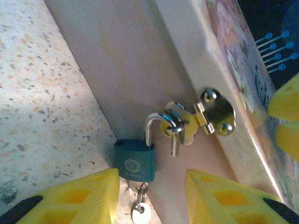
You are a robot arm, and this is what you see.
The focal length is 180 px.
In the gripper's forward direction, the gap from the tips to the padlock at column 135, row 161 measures 15 mm.
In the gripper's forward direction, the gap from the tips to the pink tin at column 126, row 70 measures 38 mm.
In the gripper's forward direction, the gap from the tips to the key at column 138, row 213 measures 12 mm.
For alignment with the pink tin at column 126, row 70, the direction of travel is left.
